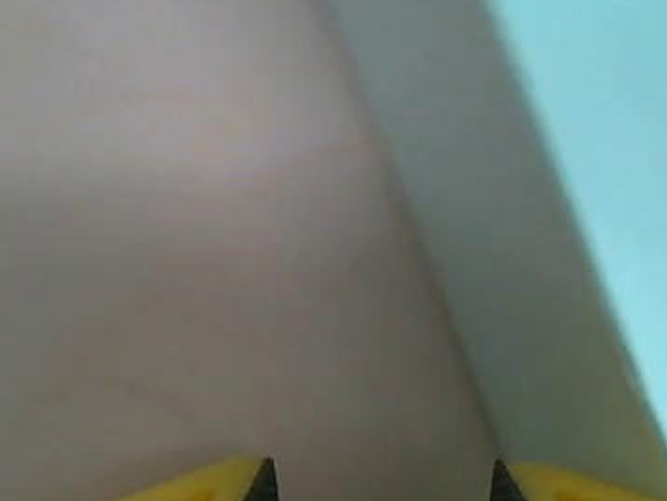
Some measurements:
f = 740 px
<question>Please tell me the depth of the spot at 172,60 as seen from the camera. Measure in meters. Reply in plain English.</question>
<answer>By my estimate, the spot at 172,60 is 0.10 meters from the camera.</answer>
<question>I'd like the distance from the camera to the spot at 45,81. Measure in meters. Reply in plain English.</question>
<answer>The depth of the spot at 45,81 is 0.09 meters.</answer>
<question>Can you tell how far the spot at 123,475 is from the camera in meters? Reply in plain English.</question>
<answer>The distance between the lens and the spot at 123,475 is 0.09 meters.</answer>
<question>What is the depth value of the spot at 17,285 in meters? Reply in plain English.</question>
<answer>From where the picture was taken, the spot at 17,285 is about 0.09 meters away.</answer>
